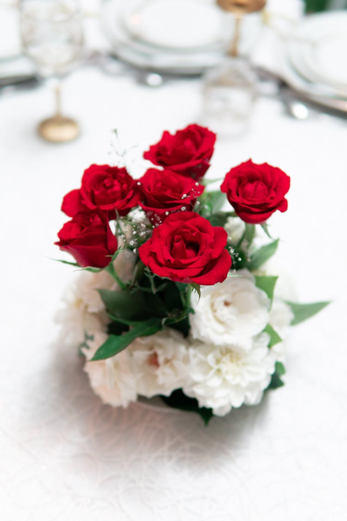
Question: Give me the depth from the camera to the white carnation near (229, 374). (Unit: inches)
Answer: The camera is 25.2 in from the white carnation near (229, 374).

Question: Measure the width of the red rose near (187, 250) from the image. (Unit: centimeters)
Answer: Roughly 6.3 cm.

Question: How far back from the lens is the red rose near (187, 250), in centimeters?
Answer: Its depth is about 57.3 cm.

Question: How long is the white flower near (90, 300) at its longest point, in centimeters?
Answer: It's 9.1 cm long.

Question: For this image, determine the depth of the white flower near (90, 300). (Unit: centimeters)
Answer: It's roughly 67.7 cm from the lens.

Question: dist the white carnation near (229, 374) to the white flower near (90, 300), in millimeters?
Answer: It comes to 133 mm.

